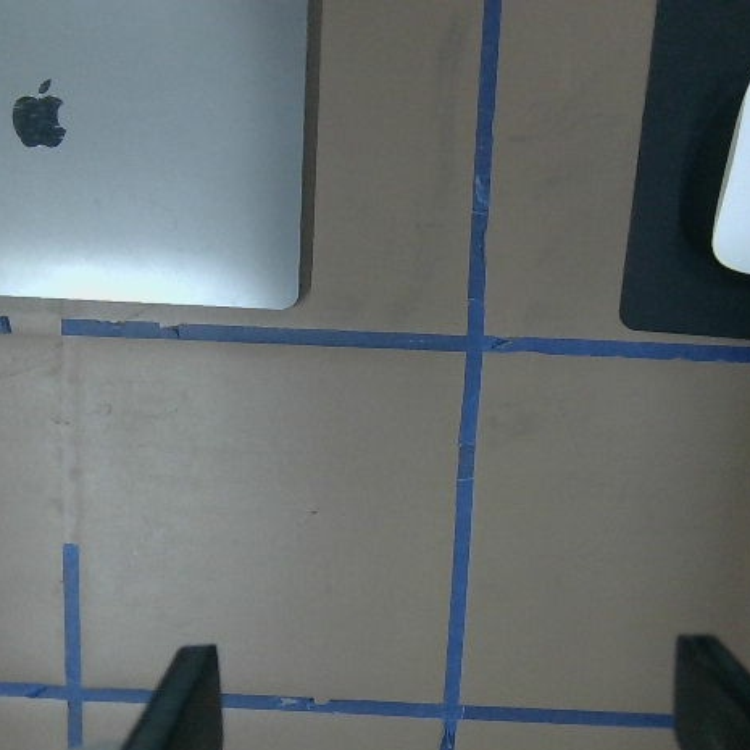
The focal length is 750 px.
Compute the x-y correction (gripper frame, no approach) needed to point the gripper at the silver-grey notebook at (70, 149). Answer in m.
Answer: The gripper should go 0.195m left and 0.164m up.
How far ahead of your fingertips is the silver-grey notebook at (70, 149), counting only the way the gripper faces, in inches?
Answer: Something like 11.4in.
